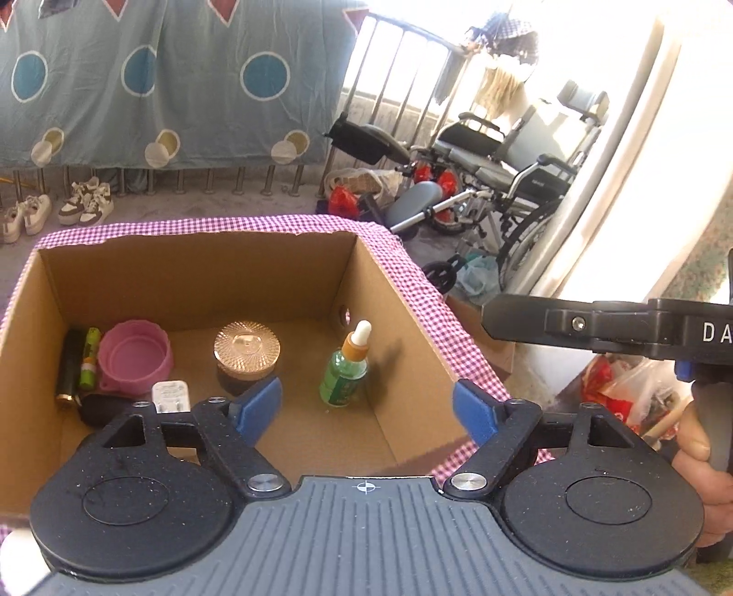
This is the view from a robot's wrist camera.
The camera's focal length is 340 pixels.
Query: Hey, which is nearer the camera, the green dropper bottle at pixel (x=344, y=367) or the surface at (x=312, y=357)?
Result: the green dropper bottle at pixel (x=344, y=367)
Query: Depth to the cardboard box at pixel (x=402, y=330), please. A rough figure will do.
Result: 29 cm
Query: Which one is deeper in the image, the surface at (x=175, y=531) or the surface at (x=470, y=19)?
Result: the surface at (x=470, y=19)
